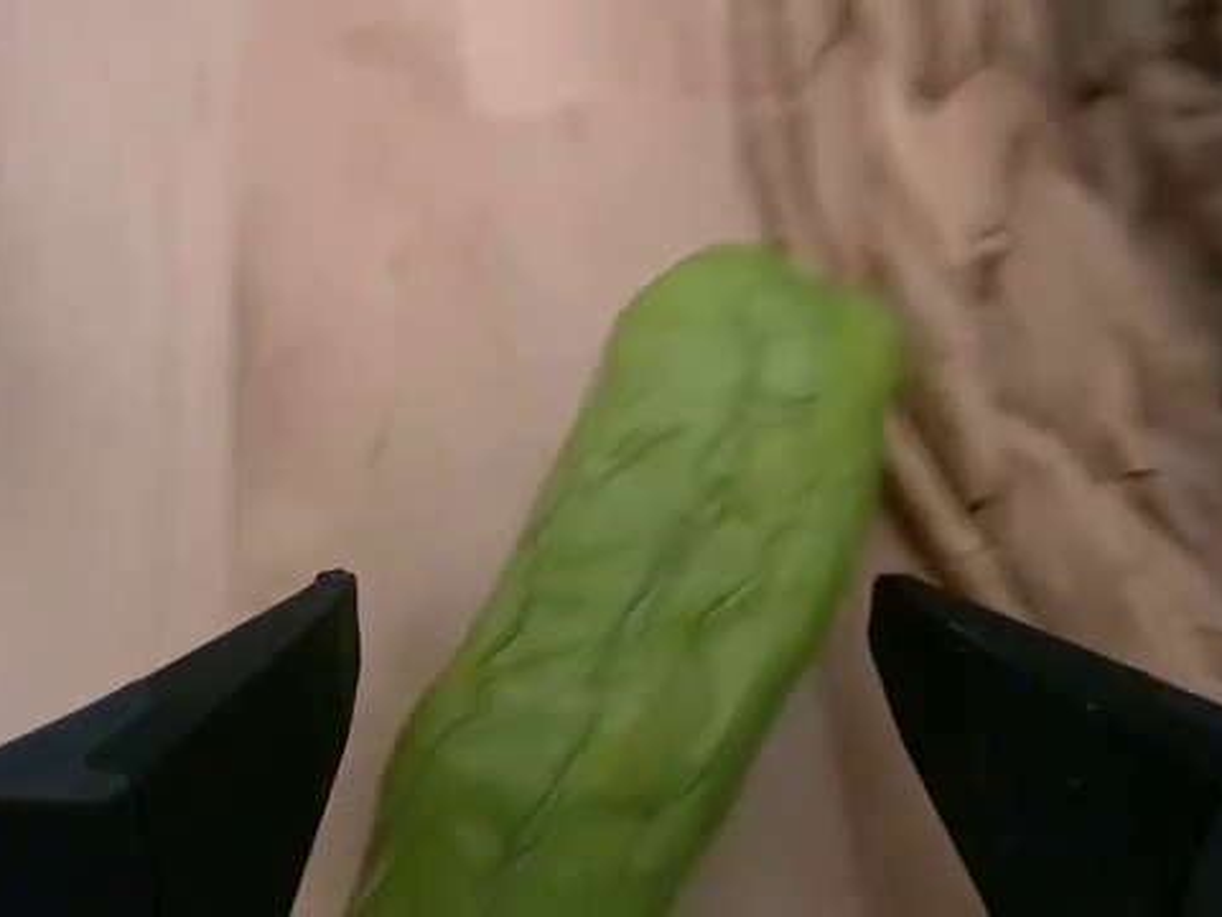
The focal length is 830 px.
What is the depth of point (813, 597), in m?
0.097
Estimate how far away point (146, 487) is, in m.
0.141
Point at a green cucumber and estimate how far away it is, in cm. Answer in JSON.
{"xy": [594, 717], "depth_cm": 9.2}
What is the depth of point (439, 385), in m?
0.144
